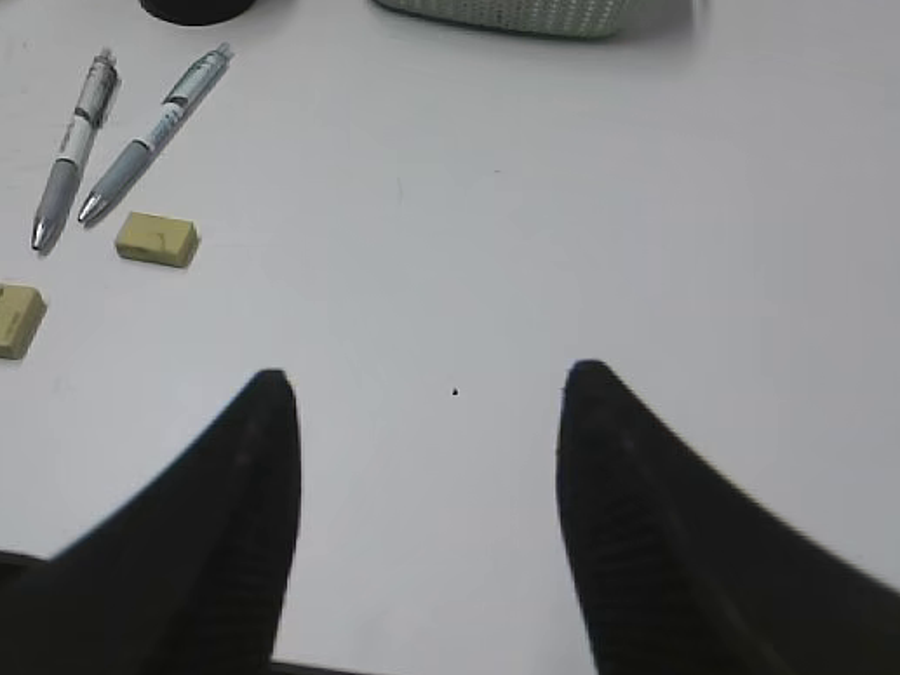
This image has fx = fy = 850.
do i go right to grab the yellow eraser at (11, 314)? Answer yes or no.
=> No.
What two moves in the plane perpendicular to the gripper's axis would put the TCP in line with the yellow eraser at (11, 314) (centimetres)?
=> Left: 17.8 cm and down: 10.3 cm.
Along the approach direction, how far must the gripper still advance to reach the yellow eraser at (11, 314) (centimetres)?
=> 23.3 cm.
